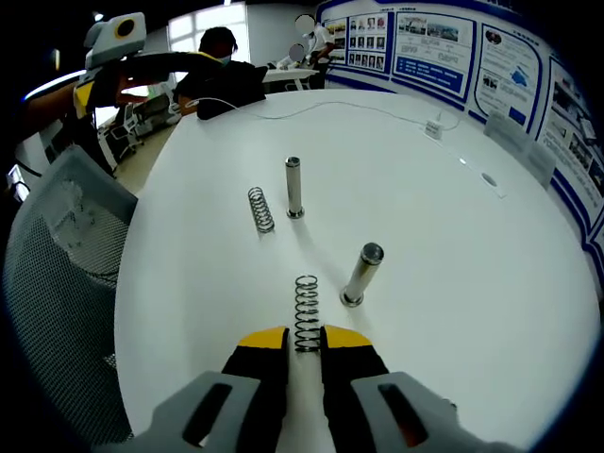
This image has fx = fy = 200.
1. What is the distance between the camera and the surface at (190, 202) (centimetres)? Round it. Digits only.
21
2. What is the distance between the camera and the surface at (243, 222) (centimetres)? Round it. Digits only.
18
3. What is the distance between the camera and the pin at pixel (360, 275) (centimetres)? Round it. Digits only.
10
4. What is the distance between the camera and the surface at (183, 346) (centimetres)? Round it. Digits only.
11
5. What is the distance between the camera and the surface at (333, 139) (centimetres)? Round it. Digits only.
30
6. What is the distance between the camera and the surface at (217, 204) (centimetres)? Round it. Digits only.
20
